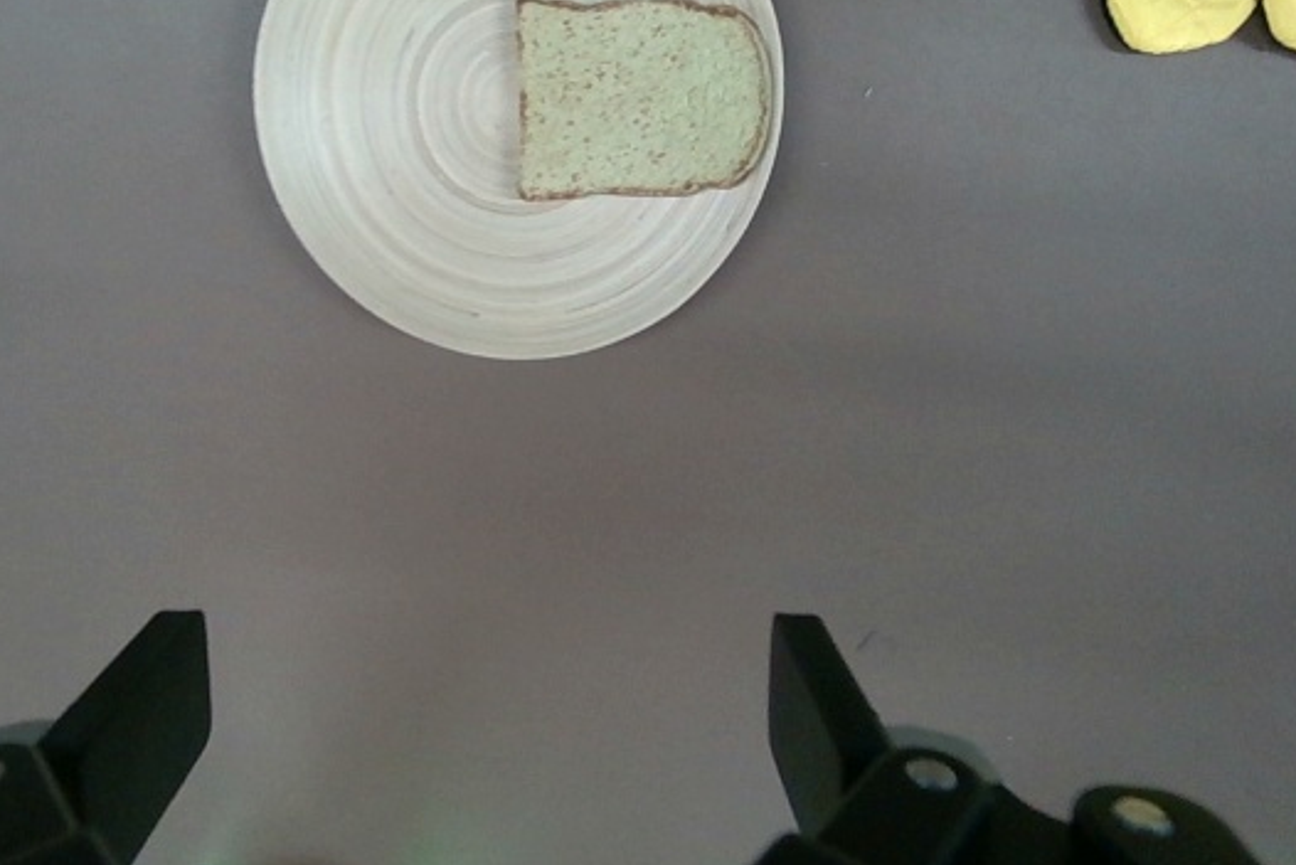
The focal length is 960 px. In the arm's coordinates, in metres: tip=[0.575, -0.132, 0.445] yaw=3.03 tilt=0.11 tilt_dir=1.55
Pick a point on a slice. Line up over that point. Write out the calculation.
Slice: pixel (644, 89)
Spot straight below the gripper: (526, 272)
Error right in the image ~ 0.069 m
Error up in the image ~ 0.108 m
Image right, in the arm's axes = (cos(yaw), sin(yaw)) = (cos(3.03), sin(3.03)) = (-0.994, 0.111)
Image up, in the arm's axes = (-sin(yaw), cos(yaw)) = (-0.111, -0.994)
Move = error right * image right + error up * image up = 0.069 * (-0.994, 0.111) + 0.108 * (-0.111, -0.994) = (-0.081, -0.100) m
Goal = tip + move = (0.575, -0.132) + (-0.081, -0.100) = (0.494, -0.232) m
Distance to move = sqrt((-0.081)**2 + (-0.100)**2) = 0.129 m
Lined up already (within 0.02 m)? 0.129 >= 0.02, so no
